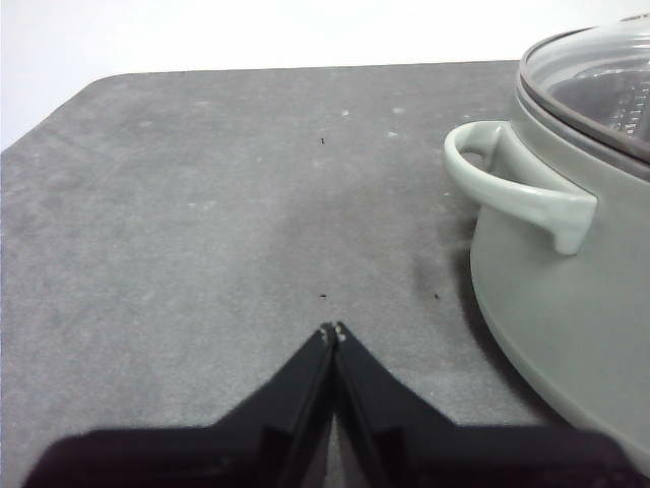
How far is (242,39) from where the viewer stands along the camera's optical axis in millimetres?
730

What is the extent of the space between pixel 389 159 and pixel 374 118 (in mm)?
112

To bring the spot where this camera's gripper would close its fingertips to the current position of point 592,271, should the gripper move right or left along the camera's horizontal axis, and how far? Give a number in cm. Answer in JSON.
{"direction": "right", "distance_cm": 9.4}

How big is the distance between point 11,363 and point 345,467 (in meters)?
0.25

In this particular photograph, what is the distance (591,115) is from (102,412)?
0.32 metres

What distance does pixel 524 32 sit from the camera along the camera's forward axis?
29.23 inches

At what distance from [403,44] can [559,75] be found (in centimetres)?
54.4

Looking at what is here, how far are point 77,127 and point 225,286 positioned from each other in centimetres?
37.9

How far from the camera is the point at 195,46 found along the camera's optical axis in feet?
2.40

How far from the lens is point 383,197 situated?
0.41m

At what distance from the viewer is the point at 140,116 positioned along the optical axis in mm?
588

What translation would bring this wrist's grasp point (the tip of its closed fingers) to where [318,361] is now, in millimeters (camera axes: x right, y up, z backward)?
(-3, 0, 28)

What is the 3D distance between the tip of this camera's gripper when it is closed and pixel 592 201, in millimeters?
101

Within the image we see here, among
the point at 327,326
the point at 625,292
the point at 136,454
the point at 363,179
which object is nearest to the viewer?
the point at 136,454

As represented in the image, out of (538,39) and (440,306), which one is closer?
(440,306)

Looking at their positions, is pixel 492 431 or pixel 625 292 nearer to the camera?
pixel 492 431

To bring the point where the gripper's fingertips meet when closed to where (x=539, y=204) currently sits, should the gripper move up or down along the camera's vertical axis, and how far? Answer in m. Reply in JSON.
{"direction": "up", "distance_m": 0.041}

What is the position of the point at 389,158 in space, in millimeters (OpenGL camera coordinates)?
(58, 89, -472)

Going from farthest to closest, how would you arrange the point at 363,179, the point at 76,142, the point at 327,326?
the point at 76,142 > the point at 363,179 > the point at 327,326

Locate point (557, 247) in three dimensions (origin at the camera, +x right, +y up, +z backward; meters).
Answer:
(0.083, -0.001, -0.171)

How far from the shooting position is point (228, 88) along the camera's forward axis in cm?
66.8

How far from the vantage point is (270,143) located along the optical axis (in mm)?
508

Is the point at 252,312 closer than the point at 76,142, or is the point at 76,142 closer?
the point at 252,312

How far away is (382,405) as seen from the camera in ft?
0.28

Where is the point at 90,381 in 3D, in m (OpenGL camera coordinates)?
(-0.133, -0.075, -0.255)

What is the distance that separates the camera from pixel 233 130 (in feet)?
1.77

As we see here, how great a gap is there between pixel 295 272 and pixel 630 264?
0.21 meters
